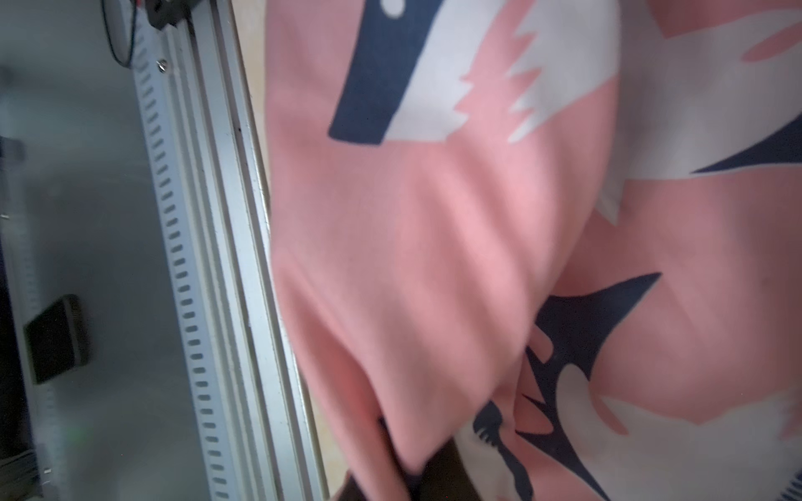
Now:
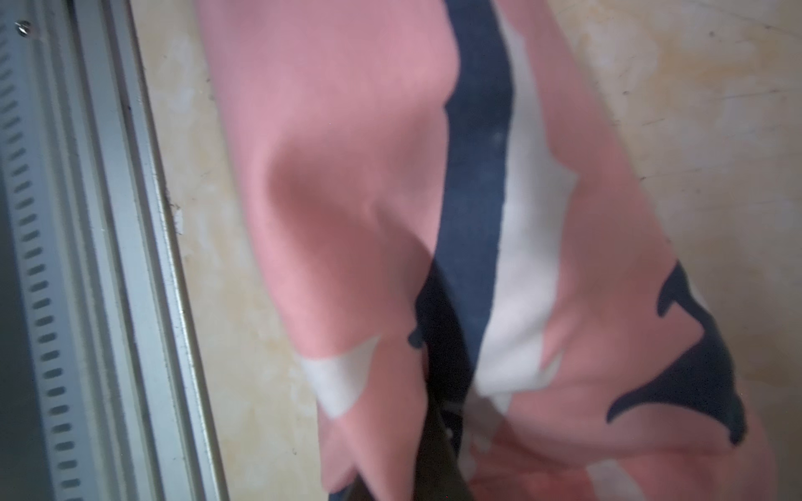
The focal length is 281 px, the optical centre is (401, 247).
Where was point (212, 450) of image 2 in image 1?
[309, 421]
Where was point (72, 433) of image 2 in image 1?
[209, 388]
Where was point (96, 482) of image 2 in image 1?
[226, 427]
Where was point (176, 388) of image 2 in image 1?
[280, 367]
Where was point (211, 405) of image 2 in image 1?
[308, 386]
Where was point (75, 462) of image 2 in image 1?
[212, 410]
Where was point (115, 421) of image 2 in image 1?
[237, 385]
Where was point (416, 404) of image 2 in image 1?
moved
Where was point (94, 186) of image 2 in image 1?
[216, 198]
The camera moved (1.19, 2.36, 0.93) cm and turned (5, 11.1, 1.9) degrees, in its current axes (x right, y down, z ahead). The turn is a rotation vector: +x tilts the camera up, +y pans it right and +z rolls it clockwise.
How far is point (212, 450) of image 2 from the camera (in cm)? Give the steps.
Match in image 1: (309, 421)
Lens distortion: small, but non-square pixels can throw off triangulation
Estimated depth: about 15.9 cm
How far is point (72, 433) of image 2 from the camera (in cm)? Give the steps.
Match in image 1: (209, 388)
Lens distortion: small, but non-square pixels can throw off triangulation
Estimated depth: about 17.8 cm
